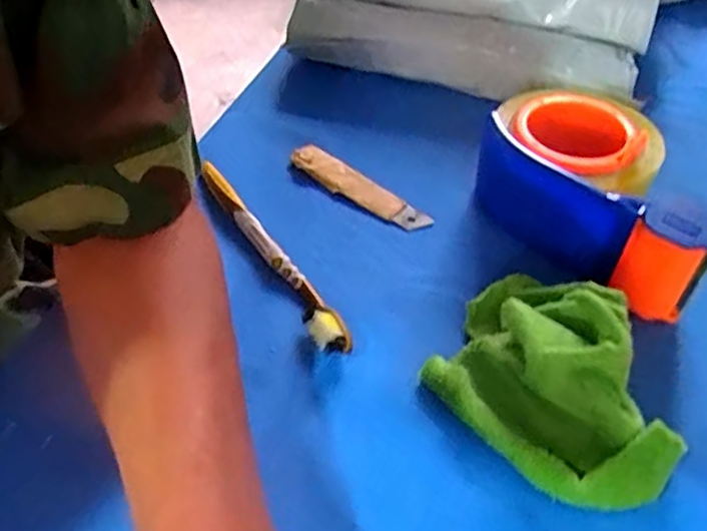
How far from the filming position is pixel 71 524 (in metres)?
0.279

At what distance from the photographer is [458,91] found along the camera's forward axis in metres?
0.493

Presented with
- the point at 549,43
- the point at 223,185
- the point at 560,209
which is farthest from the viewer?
the point at 549,43

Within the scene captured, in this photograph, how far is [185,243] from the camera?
32.1cm

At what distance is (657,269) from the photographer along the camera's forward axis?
340mm

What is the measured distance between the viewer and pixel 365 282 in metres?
0.374

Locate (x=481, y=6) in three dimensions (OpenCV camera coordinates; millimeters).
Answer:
(98, -198, 492)

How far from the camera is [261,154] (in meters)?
0.455

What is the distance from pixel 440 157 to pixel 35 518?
12.95 inches

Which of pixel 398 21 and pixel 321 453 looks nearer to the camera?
pixel 321 453

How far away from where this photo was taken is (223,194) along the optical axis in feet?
1.374

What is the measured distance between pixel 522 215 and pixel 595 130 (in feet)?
0.256

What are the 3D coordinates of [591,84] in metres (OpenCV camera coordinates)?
(0.169, -0.128, 0.456)

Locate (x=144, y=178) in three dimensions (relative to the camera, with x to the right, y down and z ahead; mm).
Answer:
(-98, -41, 303)

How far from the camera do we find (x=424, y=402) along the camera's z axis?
326 millimetres

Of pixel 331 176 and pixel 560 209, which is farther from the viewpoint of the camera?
pixel 331 176

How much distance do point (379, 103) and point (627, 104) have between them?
18.3 centimetres

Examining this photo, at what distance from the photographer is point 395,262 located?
15.27 inches

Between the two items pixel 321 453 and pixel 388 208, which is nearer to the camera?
pixel 321 453

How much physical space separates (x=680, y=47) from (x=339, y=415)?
0.468m

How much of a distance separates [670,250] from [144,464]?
26.8 cm

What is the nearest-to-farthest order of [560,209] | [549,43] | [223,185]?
[560,209]
[223,185]
[549,43]

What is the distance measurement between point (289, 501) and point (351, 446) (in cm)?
4.0
